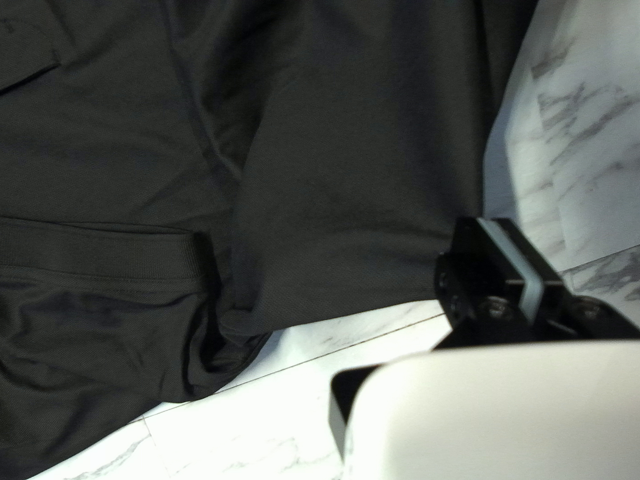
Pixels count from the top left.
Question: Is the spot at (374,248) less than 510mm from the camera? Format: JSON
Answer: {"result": true}

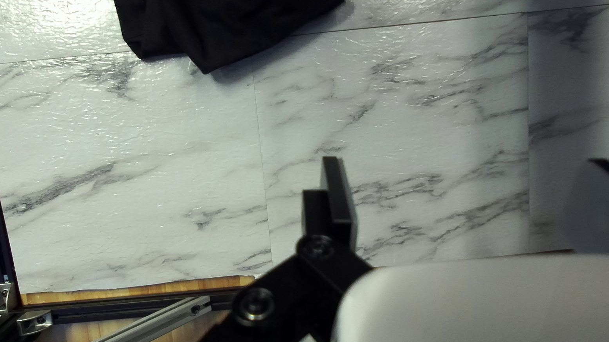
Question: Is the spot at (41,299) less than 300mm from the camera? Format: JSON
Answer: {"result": false}

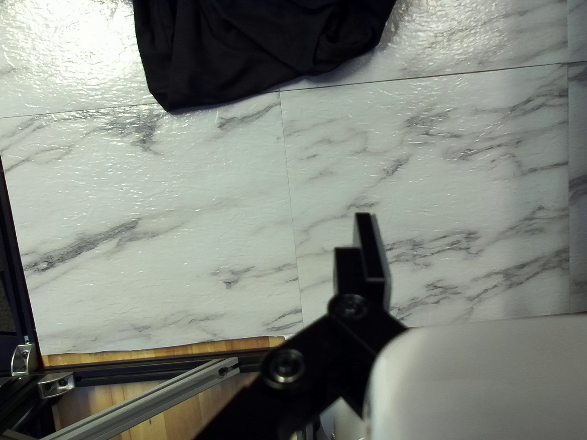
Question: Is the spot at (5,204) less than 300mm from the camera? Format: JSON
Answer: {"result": false}

